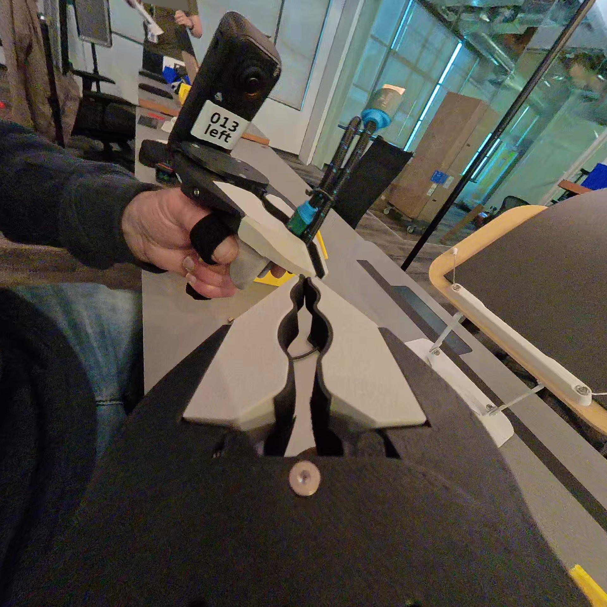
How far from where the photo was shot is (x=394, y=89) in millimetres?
162

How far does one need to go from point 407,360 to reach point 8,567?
320mm

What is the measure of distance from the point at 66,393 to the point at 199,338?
157mm

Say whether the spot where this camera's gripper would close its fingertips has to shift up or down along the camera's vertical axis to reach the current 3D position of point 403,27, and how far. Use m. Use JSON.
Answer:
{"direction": "up", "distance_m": 4.710}

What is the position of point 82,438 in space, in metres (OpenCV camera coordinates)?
(-0.228, 0.139, 0.262)

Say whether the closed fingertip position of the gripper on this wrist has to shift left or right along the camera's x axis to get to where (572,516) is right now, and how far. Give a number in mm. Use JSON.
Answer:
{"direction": "right", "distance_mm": 395}

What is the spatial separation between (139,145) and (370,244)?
933 millimetres

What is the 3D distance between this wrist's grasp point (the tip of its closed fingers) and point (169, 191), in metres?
0.131

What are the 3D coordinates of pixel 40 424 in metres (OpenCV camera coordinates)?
(-0.241, 0.111, 0.234)

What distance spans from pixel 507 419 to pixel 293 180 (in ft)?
4.101

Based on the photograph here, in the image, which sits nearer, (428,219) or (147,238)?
(147,238)

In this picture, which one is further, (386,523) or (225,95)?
(225,95)

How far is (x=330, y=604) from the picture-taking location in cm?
3.6

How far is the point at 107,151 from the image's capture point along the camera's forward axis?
1.884 m

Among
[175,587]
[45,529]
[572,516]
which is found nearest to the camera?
[175,587]

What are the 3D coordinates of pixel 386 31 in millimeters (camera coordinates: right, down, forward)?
(1404, -4607, 4308)

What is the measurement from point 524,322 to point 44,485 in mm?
573

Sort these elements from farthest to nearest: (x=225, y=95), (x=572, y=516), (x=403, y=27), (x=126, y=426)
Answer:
(x=403, y=27) → (x=572, y=516) → (x=225, y=95) → (x=126, y=426)

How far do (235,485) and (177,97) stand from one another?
234.0 cm

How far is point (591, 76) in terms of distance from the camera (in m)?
3.316

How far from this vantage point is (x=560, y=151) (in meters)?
3.889

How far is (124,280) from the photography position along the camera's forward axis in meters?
1.321

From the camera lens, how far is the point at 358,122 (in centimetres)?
15.5

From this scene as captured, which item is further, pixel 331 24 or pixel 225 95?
pixel 331 24

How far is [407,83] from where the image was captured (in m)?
4.997

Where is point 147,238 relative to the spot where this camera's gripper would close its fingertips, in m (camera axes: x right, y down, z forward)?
(-0.139, -0.043, 0.074)

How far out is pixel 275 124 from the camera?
15.300 ft
